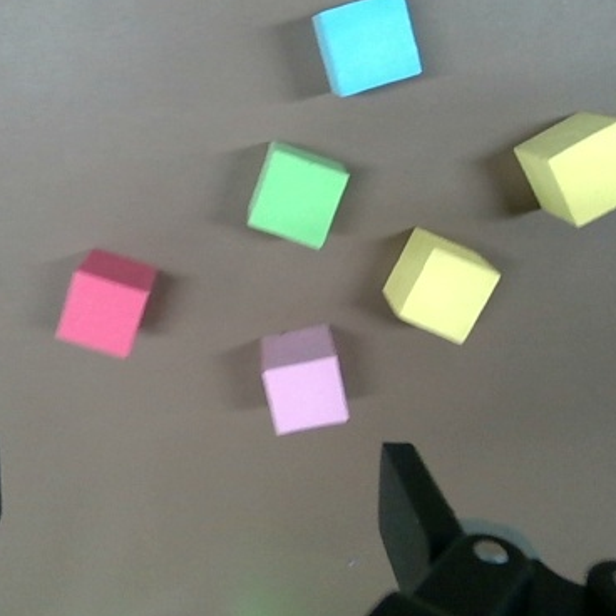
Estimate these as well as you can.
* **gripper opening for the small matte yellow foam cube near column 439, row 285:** 7.5 centimeters.
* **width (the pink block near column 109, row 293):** 5.9 centimeters.
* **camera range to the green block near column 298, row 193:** 48.6 centimeters.
